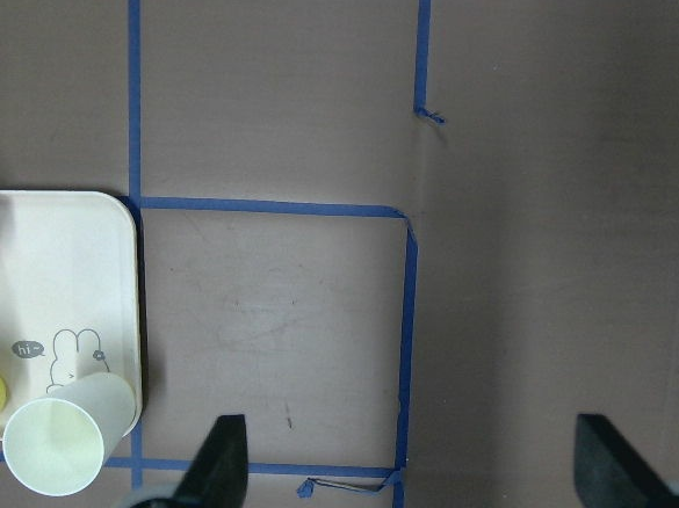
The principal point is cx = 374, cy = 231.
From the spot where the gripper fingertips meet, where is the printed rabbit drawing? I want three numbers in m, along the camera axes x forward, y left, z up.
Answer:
(0.320, 0.277, -0.052)
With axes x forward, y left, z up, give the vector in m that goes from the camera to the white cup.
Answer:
(0.458, 0.268, -0.176)
